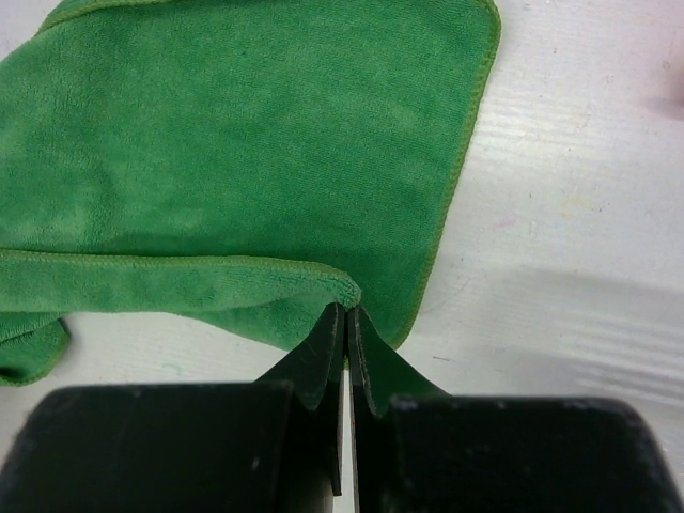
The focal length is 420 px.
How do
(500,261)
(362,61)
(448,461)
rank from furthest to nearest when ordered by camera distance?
(500,261), (362,61), (448,461)

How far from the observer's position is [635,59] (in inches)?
7.50

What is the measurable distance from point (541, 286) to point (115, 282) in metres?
0.227

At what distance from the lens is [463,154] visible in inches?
8.19

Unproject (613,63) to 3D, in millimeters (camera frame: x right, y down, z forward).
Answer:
(122, -92, 192)

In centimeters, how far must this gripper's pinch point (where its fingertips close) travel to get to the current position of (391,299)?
7.9

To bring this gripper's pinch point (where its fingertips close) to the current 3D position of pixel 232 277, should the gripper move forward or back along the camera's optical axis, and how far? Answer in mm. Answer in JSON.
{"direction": "forward", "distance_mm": 51}

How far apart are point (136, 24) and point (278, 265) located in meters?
0.140

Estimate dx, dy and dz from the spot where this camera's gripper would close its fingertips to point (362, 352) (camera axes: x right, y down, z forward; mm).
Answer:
(4, 3, -51)

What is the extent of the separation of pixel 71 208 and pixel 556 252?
26.3 cm

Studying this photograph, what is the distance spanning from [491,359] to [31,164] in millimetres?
272

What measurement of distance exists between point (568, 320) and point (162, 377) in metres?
0.248

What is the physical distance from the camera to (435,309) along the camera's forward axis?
0.235 metres

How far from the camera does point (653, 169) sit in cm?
20.2

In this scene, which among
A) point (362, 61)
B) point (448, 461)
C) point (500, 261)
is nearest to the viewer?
point (448, 461)

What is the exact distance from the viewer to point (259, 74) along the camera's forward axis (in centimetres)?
20.8

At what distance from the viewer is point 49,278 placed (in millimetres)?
225

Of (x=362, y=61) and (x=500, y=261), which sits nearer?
(x=362, y=61)

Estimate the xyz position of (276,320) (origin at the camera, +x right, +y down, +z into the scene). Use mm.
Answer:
(-37, 29, 212)

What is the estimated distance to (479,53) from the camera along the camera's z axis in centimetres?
19.5

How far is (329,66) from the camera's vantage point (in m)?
0.204

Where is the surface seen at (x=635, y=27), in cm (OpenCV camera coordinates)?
(12.8, -10.6, 18.7)

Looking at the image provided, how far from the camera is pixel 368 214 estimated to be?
0.218 metres

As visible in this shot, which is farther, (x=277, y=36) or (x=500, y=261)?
(x=500, y=261)

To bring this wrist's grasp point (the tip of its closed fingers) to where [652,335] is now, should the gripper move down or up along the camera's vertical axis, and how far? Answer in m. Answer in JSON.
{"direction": "down", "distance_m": 0.021}

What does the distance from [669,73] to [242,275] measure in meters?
0.218
